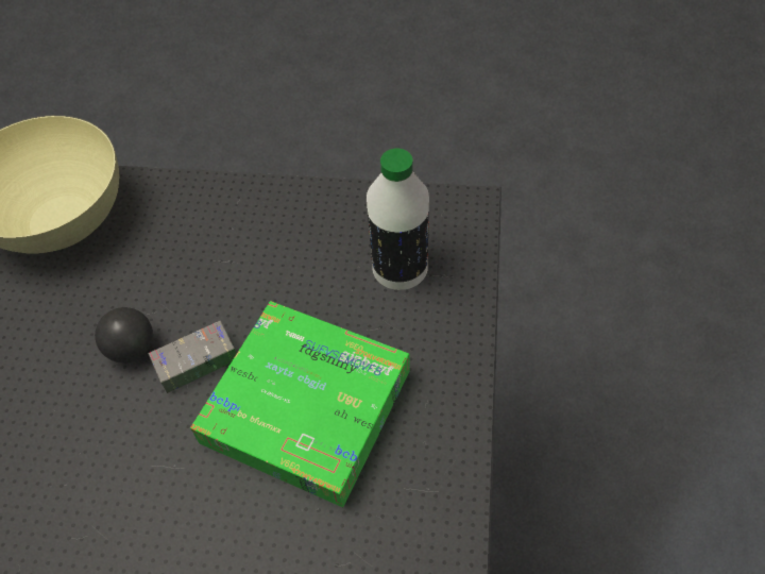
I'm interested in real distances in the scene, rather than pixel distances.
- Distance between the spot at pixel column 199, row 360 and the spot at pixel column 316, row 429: 14.9 cm
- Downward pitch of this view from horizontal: 56 degrees
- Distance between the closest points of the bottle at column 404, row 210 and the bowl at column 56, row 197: 28.7 cm
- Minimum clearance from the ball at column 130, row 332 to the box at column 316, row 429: 9.4 cm
